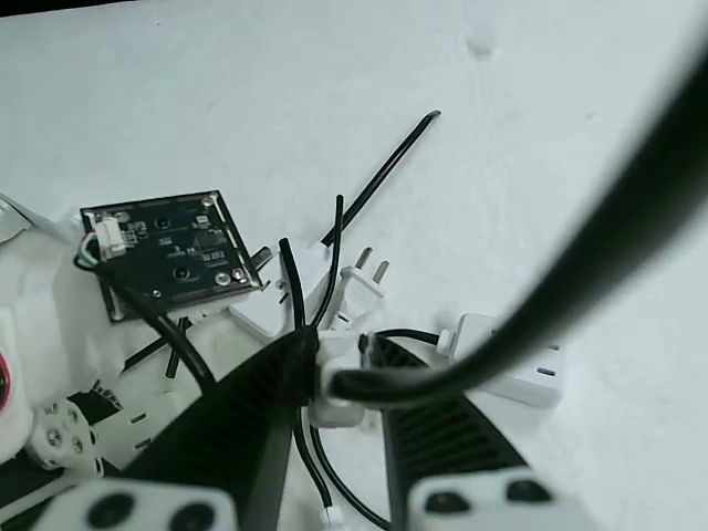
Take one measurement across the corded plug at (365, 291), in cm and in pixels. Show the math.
Actual size ≈ 2.1 cm
Endpoints: (341, 287), (383, 295)
Size in the image = √((383 - 341)² + (295 - 287)²) = 43 px
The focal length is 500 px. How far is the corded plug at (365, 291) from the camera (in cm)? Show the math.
Depth = focal length · actual size / size in the image = 500 · 2.1 / 43 = 24.4 cm
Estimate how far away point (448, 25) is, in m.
0.340
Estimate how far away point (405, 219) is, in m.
0.272
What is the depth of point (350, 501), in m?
0.204
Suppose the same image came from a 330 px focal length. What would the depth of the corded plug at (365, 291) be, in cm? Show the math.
Depth = focal length · actual size / size in the image = 330 · 2.1 / 43 = 16.1 cm
